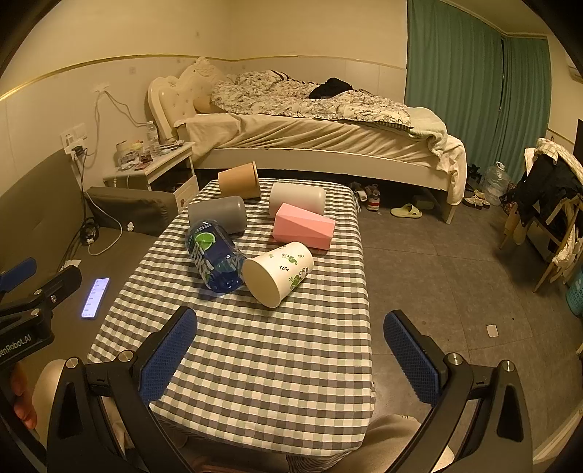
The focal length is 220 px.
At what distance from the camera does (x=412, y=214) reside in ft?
4.573

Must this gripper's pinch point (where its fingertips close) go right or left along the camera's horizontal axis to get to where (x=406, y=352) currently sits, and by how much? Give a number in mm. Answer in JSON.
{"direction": "right", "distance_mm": 49}

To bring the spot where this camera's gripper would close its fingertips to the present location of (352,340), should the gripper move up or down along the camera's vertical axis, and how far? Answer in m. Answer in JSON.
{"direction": "down", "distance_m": 0.085}

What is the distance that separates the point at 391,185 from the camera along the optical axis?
1588 mm

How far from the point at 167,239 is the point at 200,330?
22.8 cm

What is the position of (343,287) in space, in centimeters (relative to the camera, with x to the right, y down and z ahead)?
(7.8, 6.4, 32.4)

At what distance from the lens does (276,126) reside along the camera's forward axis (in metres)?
1.197

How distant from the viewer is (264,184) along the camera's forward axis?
580mm

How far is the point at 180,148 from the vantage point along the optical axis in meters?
1.111

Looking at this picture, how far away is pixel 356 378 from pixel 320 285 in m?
0.148

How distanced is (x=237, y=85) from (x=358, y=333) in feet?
6.130

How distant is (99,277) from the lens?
0.566 metres

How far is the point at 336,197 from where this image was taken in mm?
529

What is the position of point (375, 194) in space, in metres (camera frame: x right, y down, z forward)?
(0.565, -0.337, 1.410)

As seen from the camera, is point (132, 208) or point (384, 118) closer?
point (132, 208)

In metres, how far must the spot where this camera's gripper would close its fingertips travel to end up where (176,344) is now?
0.070

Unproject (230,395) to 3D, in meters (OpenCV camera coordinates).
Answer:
(-0.068, 0.169, 0.203)

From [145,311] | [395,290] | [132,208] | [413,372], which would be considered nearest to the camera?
[413,372]

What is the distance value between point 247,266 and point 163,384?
0.725 feet

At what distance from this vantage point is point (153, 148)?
0.967 meters

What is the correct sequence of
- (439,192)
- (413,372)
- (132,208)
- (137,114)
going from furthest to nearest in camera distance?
(439,192) → (137,114) → (132,208) → (413,372)

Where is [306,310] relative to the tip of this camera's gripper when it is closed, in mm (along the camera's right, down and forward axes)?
(19, 53, 166)

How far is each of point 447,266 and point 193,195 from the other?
1635mm

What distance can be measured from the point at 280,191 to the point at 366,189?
3.888 ft

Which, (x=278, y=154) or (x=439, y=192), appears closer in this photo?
(x=278, y=154)

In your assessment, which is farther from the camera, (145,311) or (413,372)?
(145,311)

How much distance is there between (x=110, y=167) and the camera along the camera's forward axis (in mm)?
950
